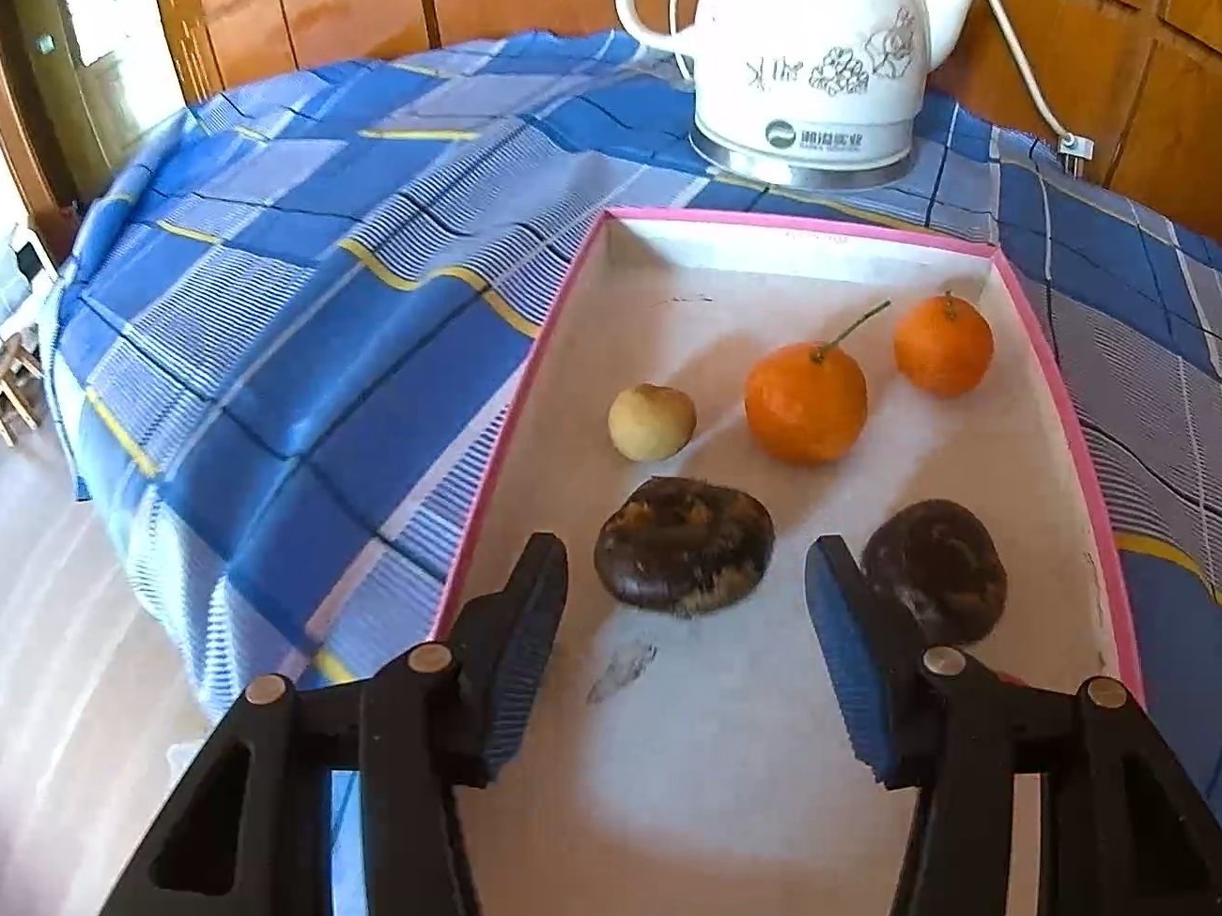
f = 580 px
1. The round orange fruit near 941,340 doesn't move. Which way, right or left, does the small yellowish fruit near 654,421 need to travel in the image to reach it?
right
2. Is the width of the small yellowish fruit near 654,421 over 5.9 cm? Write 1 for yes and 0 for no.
0
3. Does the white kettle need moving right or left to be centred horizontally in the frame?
left
